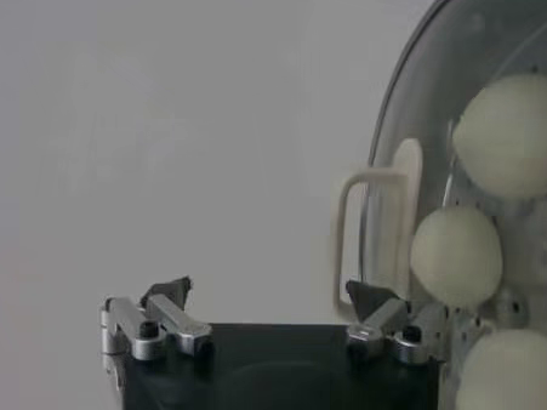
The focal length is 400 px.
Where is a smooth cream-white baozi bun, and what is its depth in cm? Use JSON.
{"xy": [517, 131], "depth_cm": 26.5}
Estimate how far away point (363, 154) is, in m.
0.528
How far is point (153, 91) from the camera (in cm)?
50.9
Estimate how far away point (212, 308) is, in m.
0.516
